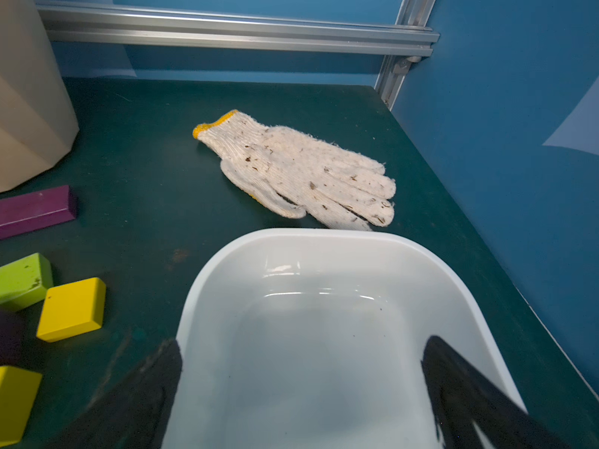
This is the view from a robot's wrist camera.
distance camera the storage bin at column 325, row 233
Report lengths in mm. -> Approximately 170 millimetres.
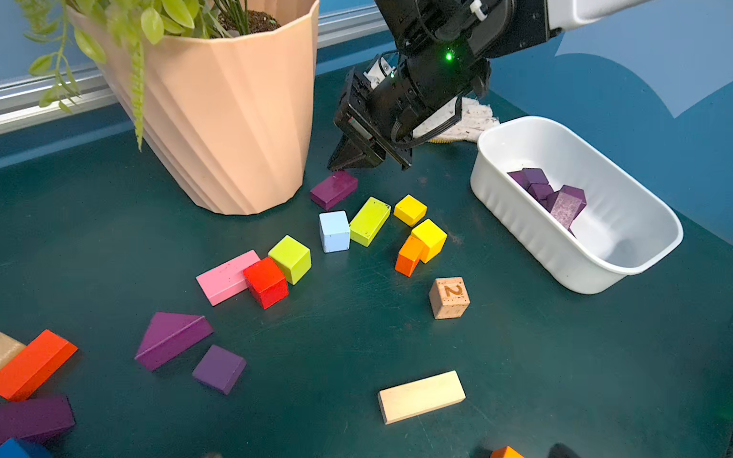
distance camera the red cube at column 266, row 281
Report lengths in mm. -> Approximately 299 millimetres.
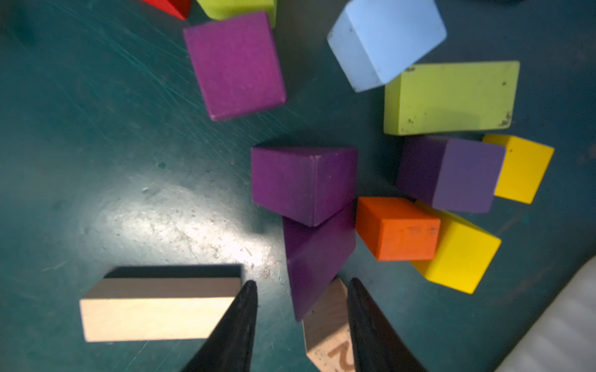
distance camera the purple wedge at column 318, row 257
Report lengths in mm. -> Approximately 95 millimetres.
